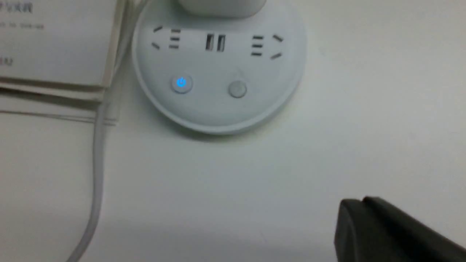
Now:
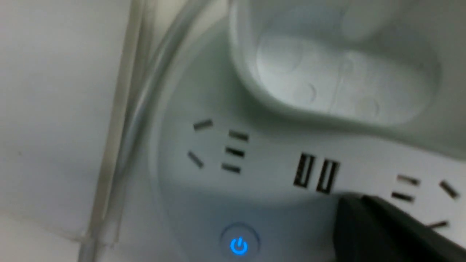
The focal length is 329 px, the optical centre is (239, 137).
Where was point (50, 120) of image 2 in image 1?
[83, 34]
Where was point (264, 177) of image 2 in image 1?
[190, 48]
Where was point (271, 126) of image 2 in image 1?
[190, 23]
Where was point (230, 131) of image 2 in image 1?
[172, 29]
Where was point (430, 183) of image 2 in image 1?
[268, 37]
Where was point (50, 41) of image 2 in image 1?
out of view
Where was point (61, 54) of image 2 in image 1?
[88, 3]
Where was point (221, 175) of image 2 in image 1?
[169, 51]
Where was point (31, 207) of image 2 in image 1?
[74, 78]
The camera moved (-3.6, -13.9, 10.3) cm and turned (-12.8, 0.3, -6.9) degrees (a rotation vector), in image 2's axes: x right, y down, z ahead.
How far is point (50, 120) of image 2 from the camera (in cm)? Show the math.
In image 1: (83, 34)
Lens distortion: small
Without the rotation = (83, 34) rotated by (12.8, -0.3, 6.9) degrees = (83, -76)
Disparity in y = -76 - 120 = -196 px
Pixels from centre = -76 - 137 = -213 px
Depth = (focal length · move down - pixels from centre · move ahead) / disparity = (329 · (-13.9) - (-213) · 10.3) / (-196) = (-4573.1 - (-2193.9)) / (-196) = -2379.2 / (-196) = 12.1 cm
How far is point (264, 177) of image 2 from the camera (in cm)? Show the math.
In image 1: (190, 48)
Lens distortion: small
Without the rotation = (190, 48) rotated by (12.8, -0.3, 6.9) degrees = (200, -44)
Disparity in y = -44 - 177 = -221 px
Pixels from centre = -44 - 137 = -181 px
Depth = (focal length · move down - pixels from centre · move ahead) / disparity = (329 · (-13.9) - (-181) · 10.3) / (-221) = (-4573.1 - (-1864.3)) / (-221) = -2708.8 / (-221) = 12.3 cm
